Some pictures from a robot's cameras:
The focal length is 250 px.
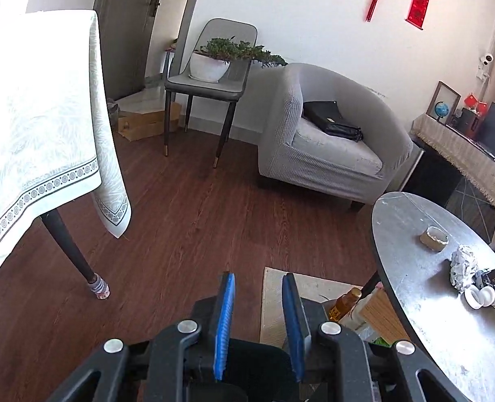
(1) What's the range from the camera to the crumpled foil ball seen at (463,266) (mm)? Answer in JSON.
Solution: {"estimate_mm": 229}
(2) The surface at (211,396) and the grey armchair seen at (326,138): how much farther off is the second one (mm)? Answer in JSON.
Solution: {"estimate_mm": 632}
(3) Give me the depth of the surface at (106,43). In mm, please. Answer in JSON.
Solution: {"estimate_mm": 1548}
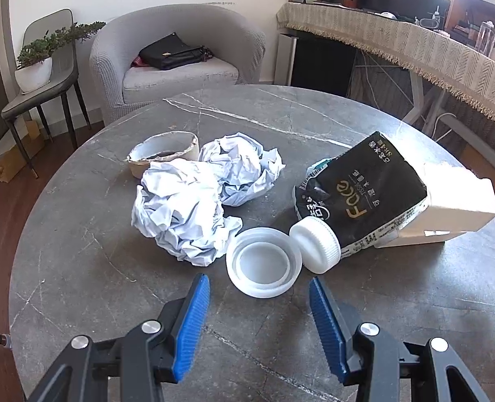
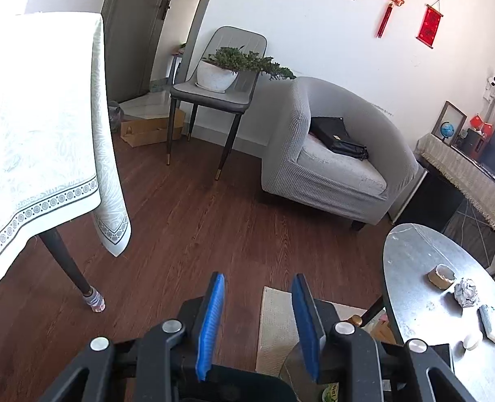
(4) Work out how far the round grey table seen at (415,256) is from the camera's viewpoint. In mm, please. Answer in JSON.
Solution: {"estimate_mm": 335}
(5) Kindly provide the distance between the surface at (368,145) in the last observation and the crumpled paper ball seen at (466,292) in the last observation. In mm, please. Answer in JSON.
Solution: {"estimate_mm": 1205}
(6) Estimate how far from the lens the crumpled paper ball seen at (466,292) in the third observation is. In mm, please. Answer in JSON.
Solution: {"estimate_mm": 250}
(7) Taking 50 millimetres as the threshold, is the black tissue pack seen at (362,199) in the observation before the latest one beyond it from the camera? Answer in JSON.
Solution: {"estimate": true}
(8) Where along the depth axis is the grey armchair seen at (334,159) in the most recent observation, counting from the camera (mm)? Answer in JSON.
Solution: {"estimate_mm": 1087}
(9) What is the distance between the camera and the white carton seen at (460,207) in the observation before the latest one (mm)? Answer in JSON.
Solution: {"estimate_mm": 98}
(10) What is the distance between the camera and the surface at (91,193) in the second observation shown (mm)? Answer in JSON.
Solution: {"estimate_mm": 174}
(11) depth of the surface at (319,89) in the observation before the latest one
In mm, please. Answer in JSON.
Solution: {"estimate_mm": 1460}
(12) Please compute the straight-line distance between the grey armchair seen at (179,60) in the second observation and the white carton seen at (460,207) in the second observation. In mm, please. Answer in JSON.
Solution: {"estimate_mm": 1148}
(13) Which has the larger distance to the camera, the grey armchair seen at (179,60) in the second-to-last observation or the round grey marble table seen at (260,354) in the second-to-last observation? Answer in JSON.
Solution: {"estimate": "grey armchair"}
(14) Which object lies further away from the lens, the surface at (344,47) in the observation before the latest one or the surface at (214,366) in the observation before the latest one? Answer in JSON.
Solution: {"estimate": "surface at (344,47) in the observation before the latest one"}
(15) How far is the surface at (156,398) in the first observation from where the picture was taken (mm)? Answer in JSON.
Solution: {"estimate_mm": 45}
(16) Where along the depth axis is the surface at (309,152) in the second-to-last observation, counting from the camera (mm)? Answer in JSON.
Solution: {"estimate_mm": 222}
